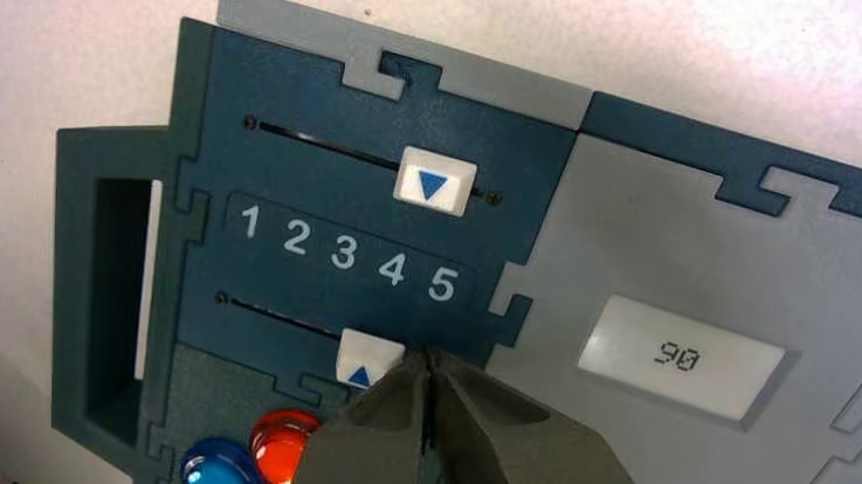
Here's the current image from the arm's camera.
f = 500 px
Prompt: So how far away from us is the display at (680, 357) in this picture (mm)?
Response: I'd say 139 mm.

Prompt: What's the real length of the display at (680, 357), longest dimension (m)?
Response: 0.049 m end to end.

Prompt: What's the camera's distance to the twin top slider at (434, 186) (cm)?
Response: Estimated at 12.0 cm.

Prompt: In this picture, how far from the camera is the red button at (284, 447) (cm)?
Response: Somewhere near 16.4 cm.

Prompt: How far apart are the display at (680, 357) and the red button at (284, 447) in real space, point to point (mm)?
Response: Looks like 124 mm.

